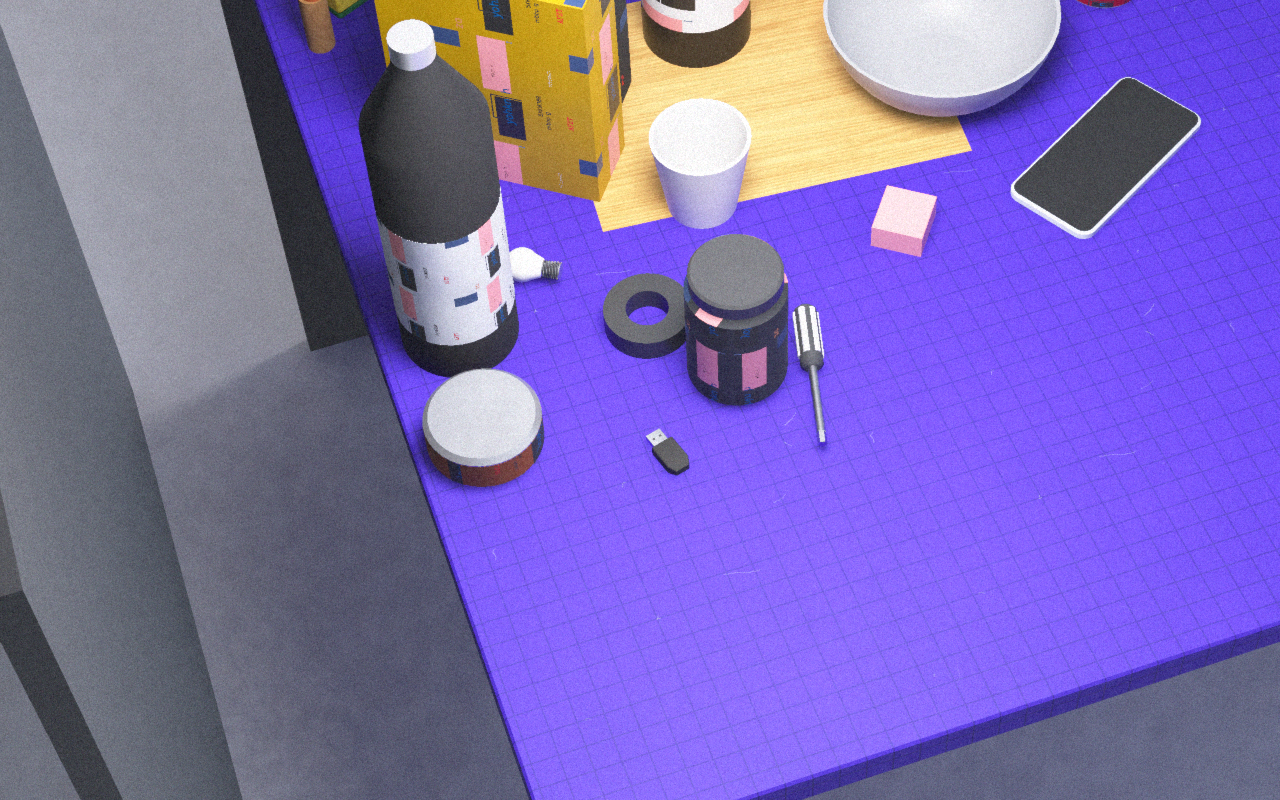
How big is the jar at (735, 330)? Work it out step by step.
Actual size ~ 12.8 cm
Edge pixels: (735, 234), (735, 405)
Apparent size = 405 - 234 = 171 px
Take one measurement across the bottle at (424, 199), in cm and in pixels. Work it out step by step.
Actual size ~ 8.6 cm
Edge pixels: (375, 209), (499, 184)
Apparent size = sqrt((499 - 375)**2 + (209 - 184)**2) = 126 px
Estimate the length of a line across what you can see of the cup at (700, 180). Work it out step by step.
Actual size ~ 9.7 cm
Edge pixels: (700, 99), (700, 228)
Apparent size = 228 - 99 = 129 px
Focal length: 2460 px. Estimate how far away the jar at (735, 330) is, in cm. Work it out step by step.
Depth = focal length * actual size / apparent size = 2460 * 12.8 / 171 = 184.1 cm
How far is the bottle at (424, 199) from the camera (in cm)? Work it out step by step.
Depth = focal length * actual size / apparent size = 2460 * 8.6 / 126 = 167.9 cm
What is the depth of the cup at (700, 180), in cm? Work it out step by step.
Depth = focal length * actual size / apparent size = 2460 * 9.7 / 129 = 185.0 cm
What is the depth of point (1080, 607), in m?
1.667
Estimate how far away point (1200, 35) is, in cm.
196.9
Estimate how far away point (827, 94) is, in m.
1.950
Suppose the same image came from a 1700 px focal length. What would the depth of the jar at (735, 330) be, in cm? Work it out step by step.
Depth = focal length * actual size / apparent size = 1700 * 12.8 / 171 = 127.3 cm
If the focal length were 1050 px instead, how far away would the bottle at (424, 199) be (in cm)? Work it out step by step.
Depth = focal length * actual size / apparent size = 1050 * 8.6 / 126 = 71.7 cm
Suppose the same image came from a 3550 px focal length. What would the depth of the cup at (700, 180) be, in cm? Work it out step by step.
Depth = focal length * actual size / apparent size = 3550 * 9.7 / 129 = 266.9 cm
